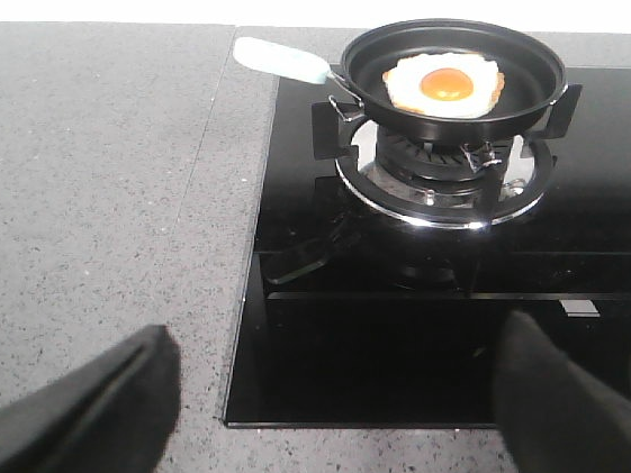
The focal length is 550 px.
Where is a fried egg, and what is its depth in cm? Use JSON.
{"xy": [450, 84], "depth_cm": 40.9}
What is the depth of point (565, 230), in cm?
41.2
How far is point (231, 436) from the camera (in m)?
0.298
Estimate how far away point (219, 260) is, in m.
0.389
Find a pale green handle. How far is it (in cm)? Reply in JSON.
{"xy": [268, 56], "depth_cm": 36.0}
